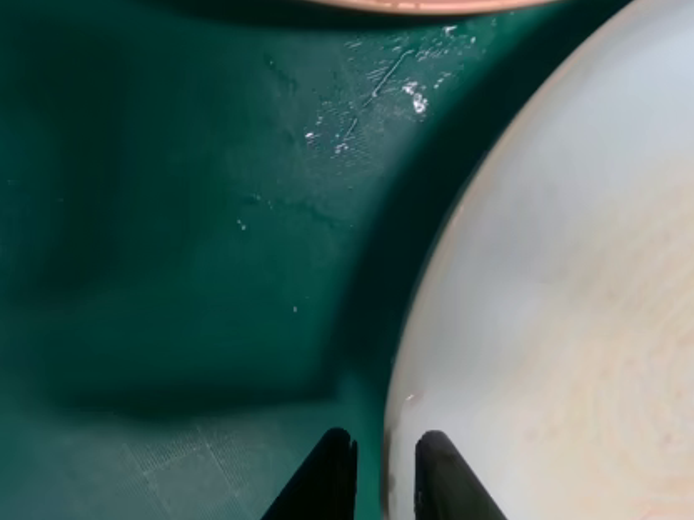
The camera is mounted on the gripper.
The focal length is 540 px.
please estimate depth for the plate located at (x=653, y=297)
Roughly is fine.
Depth: 12 cm.
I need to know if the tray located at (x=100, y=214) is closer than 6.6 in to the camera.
yes
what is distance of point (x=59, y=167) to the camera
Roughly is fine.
It's about 9 cm away.
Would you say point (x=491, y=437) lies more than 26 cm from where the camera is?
no
